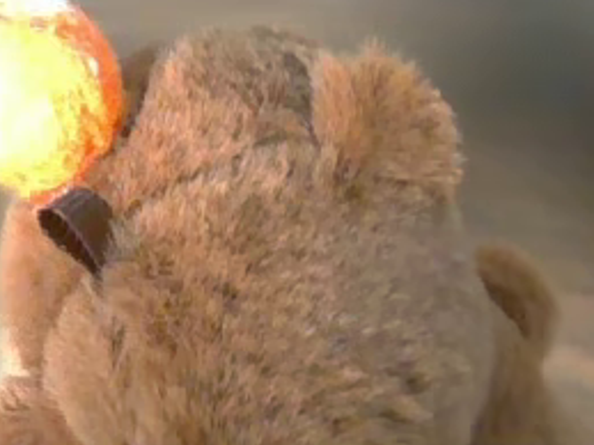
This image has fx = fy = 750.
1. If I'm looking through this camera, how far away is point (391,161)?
approx. 8.0 cm
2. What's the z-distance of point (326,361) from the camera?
approx. 7.1 cm
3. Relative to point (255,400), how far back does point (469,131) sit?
approx. 30.7 cm
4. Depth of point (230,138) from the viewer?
approx. 8.0 cm
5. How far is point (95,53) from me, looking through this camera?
approx. 8.3 cm
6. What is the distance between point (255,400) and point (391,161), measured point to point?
approx. 2.9 cm
